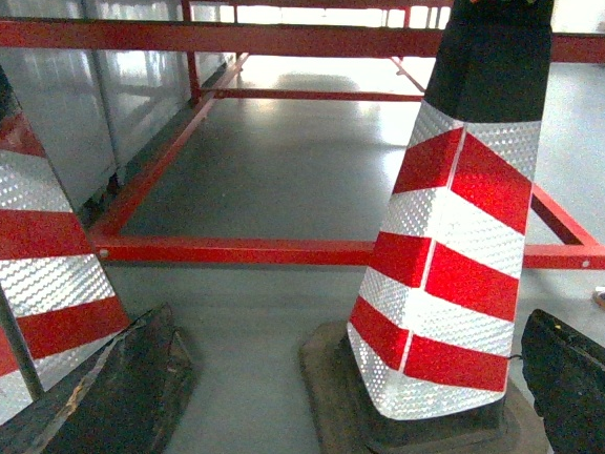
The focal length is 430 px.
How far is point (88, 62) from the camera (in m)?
1.077
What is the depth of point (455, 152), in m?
0.447
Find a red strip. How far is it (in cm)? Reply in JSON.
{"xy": [15, 233], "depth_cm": 45.5}
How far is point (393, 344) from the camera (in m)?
0.559
